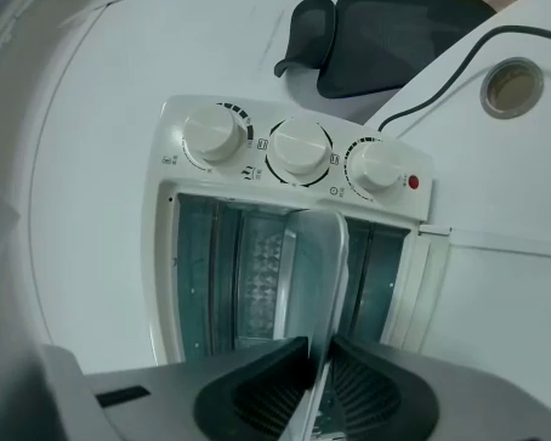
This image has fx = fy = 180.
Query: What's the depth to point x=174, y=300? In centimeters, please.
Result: 14.8 cm.
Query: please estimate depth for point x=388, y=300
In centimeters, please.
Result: 17.1 cm.
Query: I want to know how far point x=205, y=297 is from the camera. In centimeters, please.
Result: 20.5 cm.
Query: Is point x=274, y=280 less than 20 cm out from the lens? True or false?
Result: False.
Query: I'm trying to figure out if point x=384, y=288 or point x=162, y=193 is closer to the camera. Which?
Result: Point x=162, y=193.
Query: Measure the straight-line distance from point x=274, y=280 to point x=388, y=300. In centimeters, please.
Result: 25.6 cm.
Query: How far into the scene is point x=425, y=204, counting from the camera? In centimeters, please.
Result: 13.6 cm.
